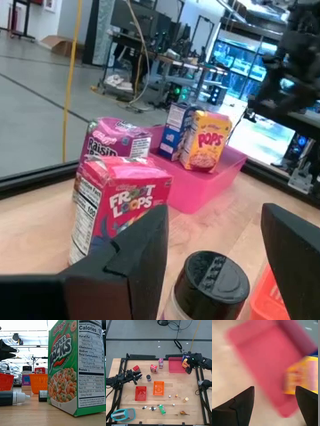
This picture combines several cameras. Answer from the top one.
In which direction and by how much should the end effector translate sideways to align with the pink carton at (x=117, y=141)? 91 mm to the left.
My hand camera: how far up or down to the dark can at (x=205, y=281) from my aim? Just 60 mm down.
How far must I push the gripper forward so the fingertips line up with the pink carton at (x=117, y=141)? About 227 mm along the axis.
The dark can at (x=205, y=281) — how far ahead of the fingertips along the approach axis? Approx. 31 mm.
